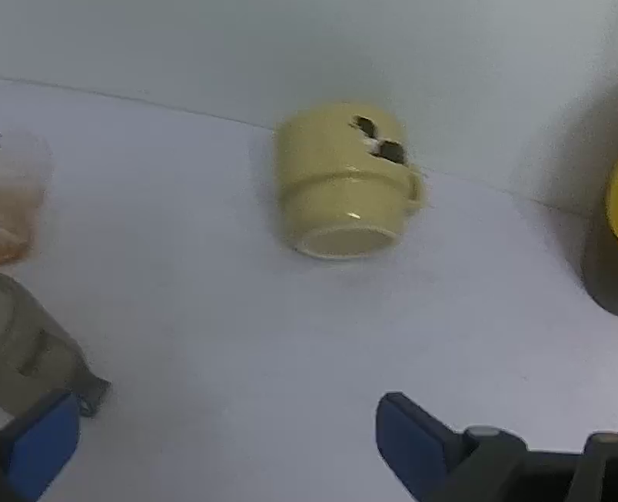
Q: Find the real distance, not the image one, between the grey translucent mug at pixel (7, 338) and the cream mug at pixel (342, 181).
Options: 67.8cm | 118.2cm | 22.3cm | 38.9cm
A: 22.3cm
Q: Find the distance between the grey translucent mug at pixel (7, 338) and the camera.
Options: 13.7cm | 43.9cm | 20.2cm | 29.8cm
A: 29.8cm
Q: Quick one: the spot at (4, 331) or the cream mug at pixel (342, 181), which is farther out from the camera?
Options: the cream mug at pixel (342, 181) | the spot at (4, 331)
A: the cream mug at pixel (342, 181)
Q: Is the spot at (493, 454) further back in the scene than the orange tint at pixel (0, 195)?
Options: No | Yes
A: No
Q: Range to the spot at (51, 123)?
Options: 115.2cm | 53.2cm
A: 53.2cm
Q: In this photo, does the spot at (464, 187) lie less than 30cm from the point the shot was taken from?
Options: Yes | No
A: No
